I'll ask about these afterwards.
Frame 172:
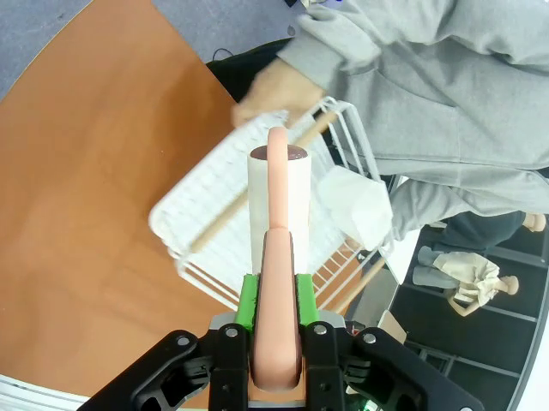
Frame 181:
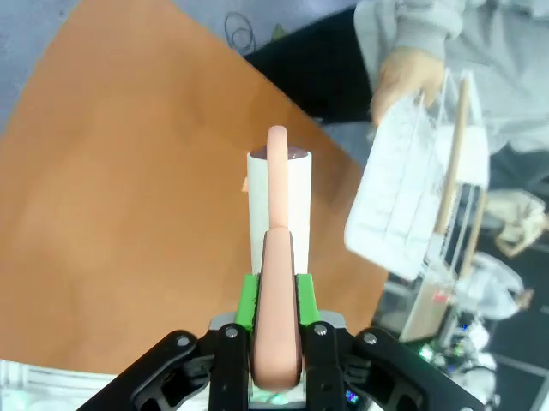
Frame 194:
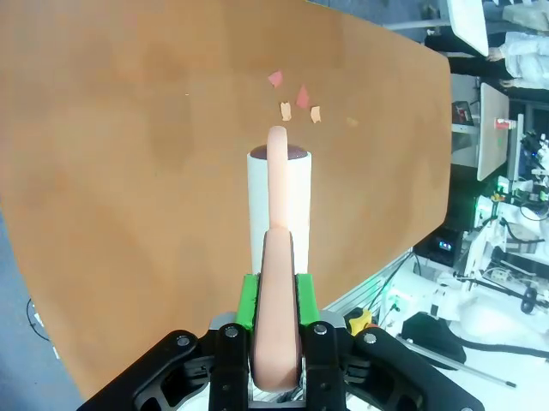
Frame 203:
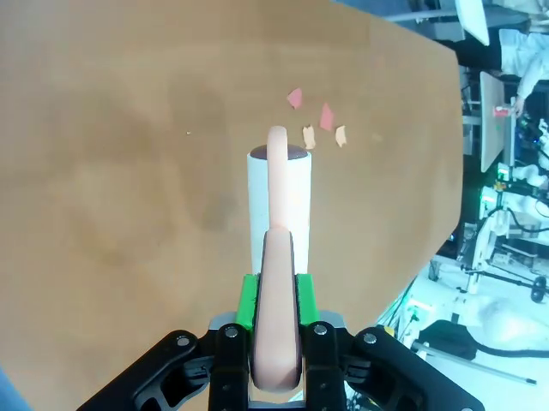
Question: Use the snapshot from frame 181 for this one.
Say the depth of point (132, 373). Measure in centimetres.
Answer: The depth is 7.9cm.

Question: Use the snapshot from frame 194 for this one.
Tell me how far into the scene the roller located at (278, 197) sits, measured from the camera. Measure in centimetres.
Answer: Estimated at 16.0cm.

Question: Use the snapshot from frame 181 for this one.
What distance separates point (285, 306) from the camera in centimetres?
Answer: Around 11.6cm.

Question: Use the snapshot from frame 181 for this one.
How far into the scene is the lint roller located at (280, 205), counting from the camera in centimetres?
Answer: The camera is 15.8cm from the lint roller located at (280, 205).

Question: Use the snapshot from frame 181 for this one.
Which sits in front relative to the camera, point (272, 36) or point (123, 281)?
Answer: Point (123, 281), by the look of it.

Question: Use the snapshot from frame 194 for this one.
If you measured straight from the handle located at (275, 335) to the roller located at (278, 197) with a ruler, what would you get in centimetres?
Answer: 7.7cm or so.

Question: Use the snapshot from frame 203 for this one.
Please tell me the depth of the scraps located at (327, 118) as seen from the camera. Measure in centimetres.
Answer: Looks like 38.9cm.

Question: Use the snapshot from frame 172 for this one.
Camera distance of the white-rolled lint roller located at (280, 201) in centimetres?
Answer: Approximately 15.8cm.

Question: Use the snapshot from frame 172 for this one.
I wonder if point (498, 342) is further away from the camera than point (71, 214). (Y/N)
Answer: Y

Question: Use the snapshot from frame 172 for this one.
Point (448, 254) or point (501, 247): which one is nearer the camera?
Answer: Point (448, 254) sits closer.

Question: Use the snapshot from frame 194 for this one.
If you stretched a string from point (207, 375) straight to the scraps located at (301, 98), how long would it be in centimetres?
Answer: 44.5cm

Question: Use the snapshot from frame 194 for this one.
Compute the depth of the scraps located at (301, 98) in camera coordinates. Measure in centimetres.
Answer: Approximately 46.9cm.

